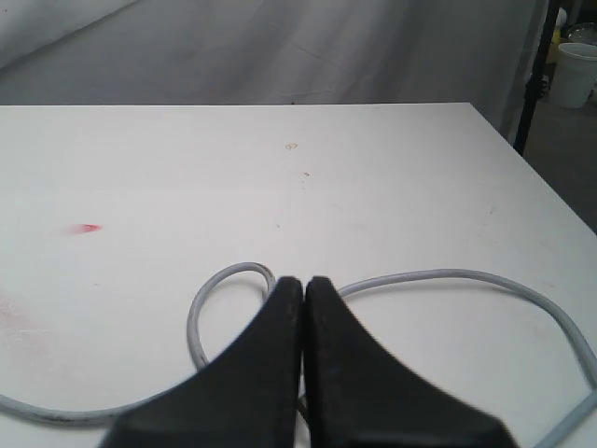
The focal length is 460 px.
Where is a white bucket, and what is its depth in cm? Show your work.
Location: (575, 77)
Opposite edges: (568, 108), (581, 44)
Apparent span = √((581 - 568)² + (108 - 44)²) = 65 px
Actual span ≈ 34.4 cm
Depth = focal length · actual span / apparent span = 460 · 34.4 / 65 = 243.4 cm
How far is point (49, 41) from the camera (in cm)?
85.2
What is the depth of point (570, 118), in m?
2.33
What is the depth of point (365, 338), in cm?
8.5
